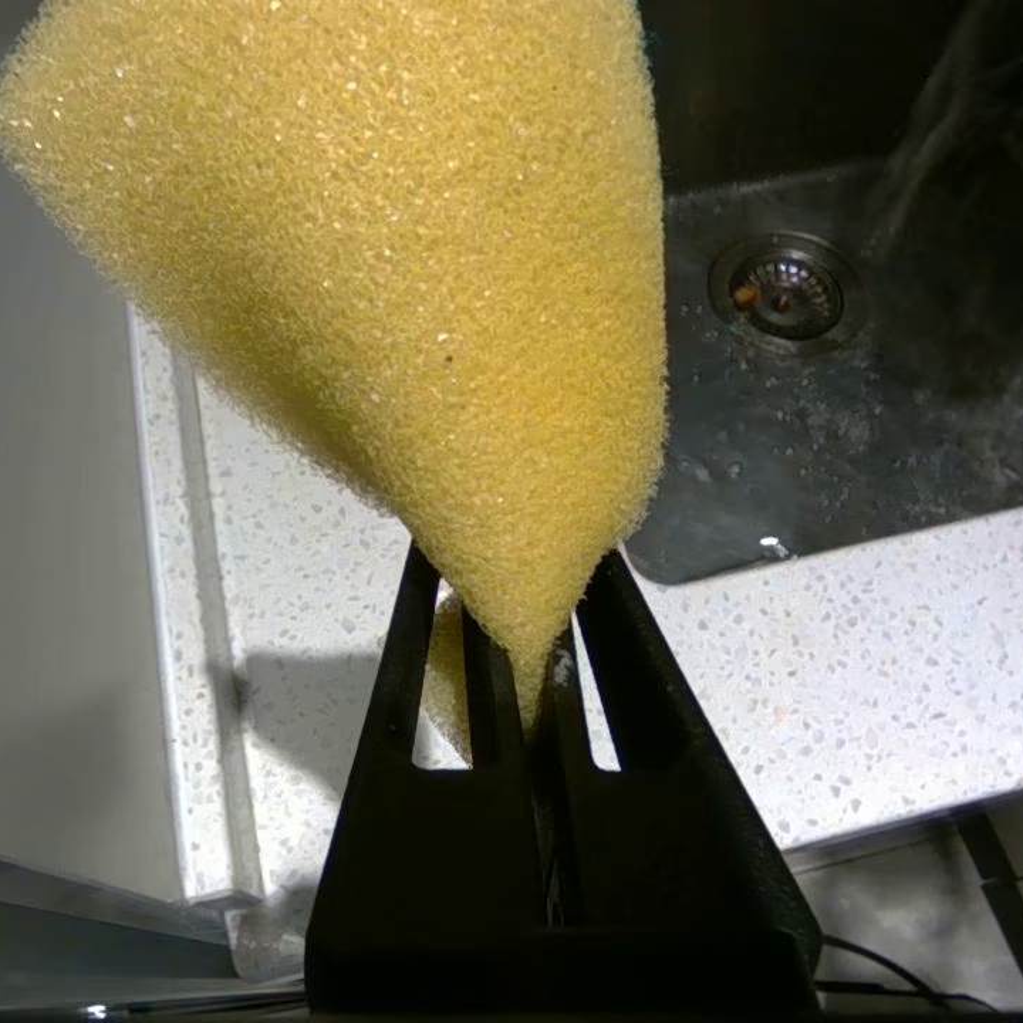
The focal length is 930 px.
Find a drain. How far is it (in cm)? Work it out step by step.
Location: (786, 286)
Edge pixels: (711, 303), (861, 286)
Size in the image = sqrt((861 - 711)^2 + (303 - 286)^2) = 151 px
True size ≈ 11.9 cm
Depth = focal length * true size / size in the image = 930 * 11.9 / 151 = 73.3 cm
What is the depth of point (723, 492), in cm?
60.9
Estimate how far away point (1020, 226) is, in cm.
70.6
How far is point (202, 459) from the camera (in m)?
0.375
